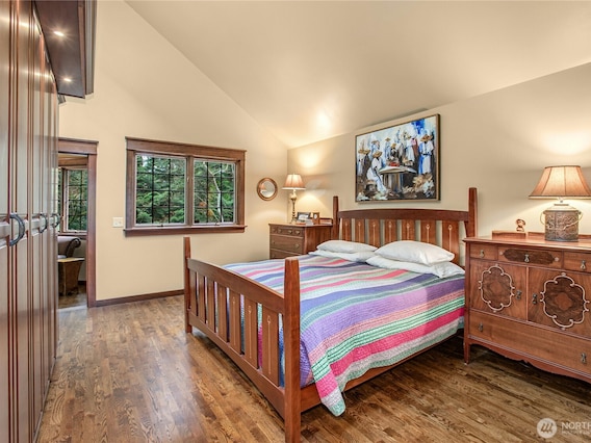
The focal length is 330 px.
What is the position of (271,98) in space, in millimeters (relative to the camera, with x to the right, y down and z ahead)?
(-333, -1688, 4587)

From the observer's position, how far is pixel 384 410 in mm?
2005

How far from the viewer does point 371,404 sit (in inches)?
81.7

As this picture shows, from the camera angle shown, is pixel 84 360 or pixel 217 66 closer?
pixel 84 360

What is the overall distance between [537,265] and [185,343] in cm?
283

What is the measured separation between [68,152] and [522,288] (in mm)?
4711

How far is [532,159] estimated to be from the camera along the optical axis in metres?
2.71

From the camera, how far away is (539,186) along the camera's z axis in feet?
7.66

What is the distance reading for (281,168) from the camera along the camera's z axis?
5.64m

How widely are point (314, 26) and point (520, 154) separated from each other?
7.14ft

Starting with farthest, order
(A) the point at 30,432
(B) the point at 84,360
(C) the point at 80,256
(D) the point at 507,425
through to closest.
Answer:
(C) the point at 80,256, (B) the point at 84,360, (D) the point at 507,425, (A) the point at 30,432

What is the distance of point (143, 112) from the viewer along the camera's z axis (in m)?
4.40

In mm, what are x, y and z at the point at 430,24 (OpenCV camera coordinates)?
(1068, -1560, 2635)

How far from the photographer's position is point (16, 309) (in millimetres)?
1258

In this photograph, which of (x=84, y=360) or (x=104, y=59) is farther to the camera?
(x=104, y=59)

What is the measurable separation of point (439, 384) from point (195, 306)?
2.13 metres

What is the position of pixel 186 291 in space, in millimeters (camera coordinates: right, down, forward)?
(-1059, 686, 3275)

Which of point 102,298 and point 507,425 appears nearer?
point 507,425

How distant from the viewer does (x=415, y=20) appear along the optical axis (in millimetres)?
2660

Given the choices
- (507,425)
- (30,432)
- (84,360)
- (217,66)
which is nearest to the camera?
(30,432)

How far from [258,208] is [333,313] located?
364 centimetres

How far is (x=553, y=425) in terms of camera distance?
1.85 metres

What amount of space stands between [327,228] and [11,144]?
12.7 feet
